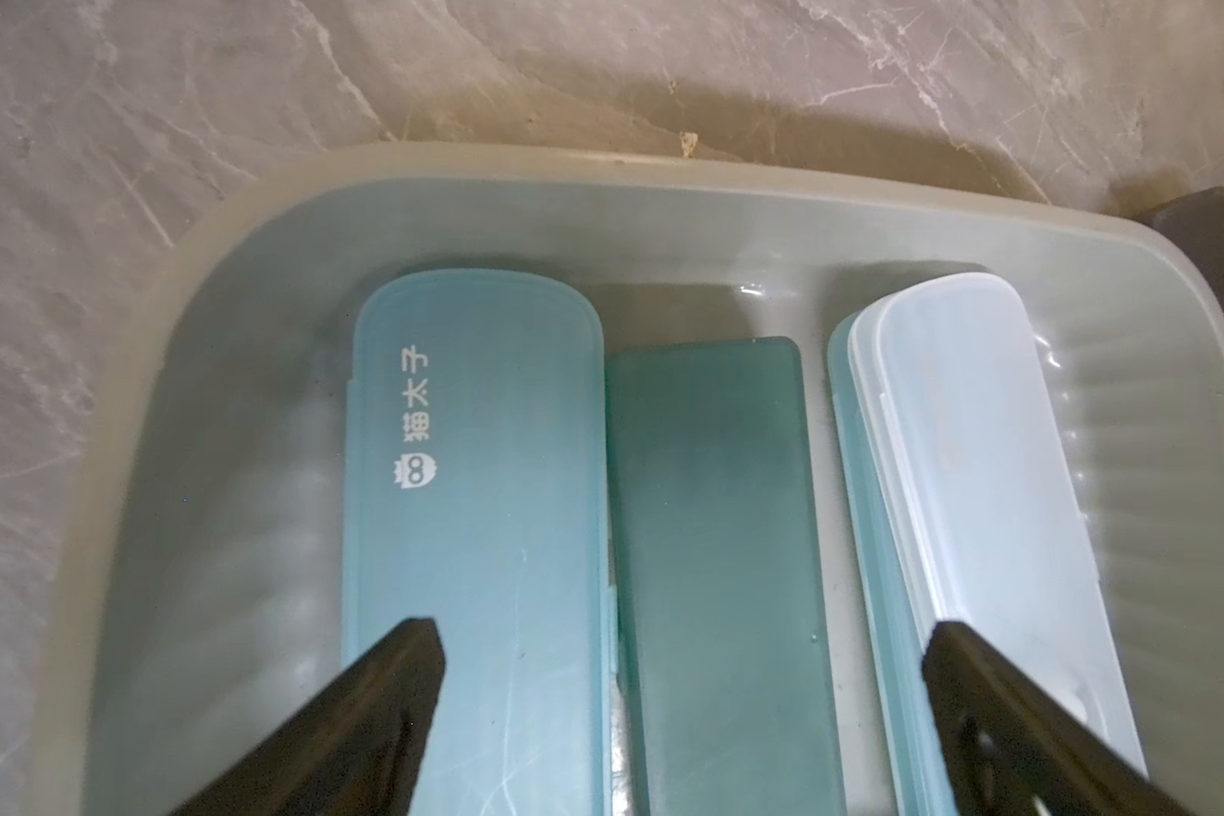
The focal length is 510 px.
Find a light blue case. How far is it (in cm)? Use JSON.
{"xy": [478, 482], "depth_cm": 15.3}
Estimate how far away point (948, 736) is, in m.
0.09
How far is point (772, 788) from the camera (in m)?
0.17
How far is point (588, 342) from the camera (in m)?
0.17
